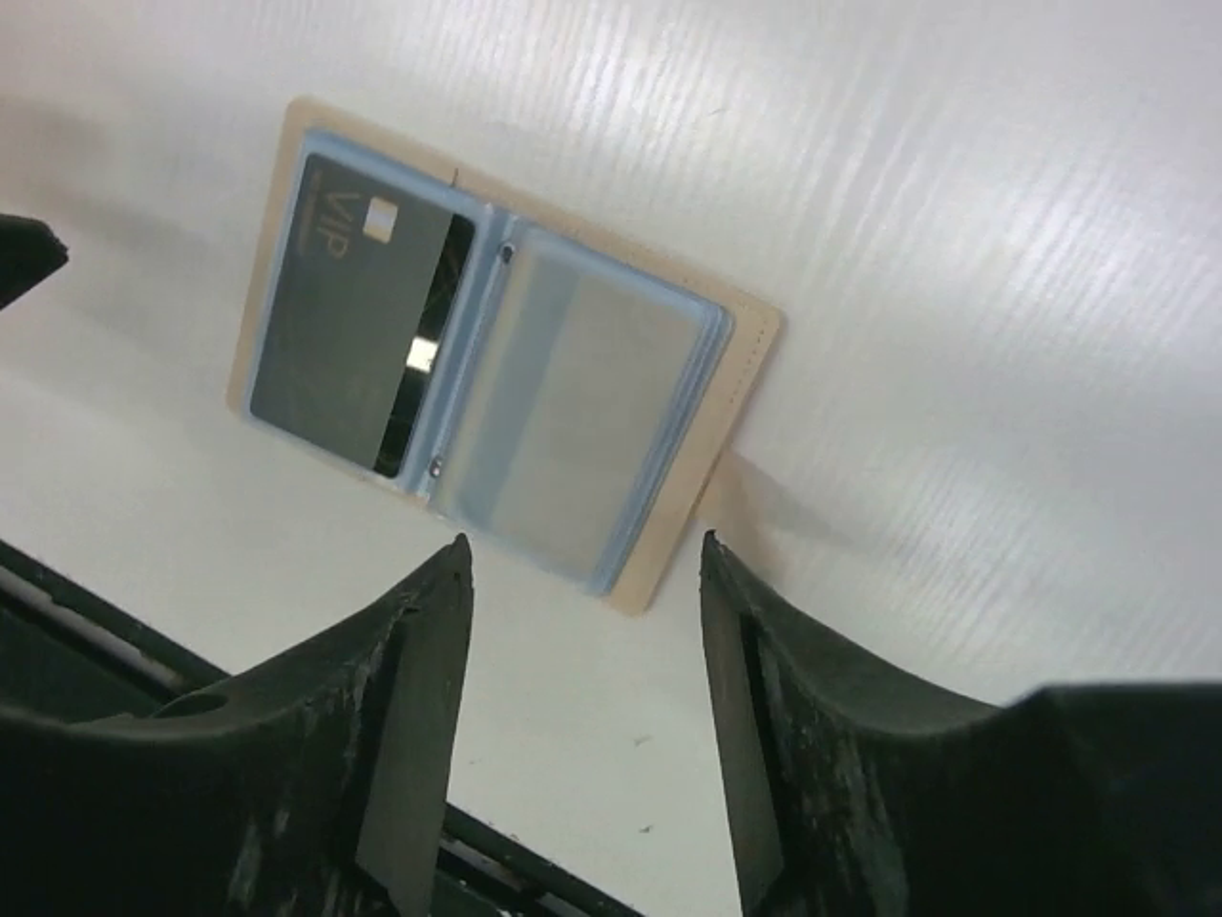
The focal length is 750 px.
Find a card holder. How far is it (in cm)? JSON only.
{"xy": [485, 354], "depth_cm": 22.3}
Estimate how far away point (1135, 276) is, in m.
0.17
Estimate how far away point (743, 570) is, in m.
0.13
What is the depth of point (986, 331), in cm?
18.7
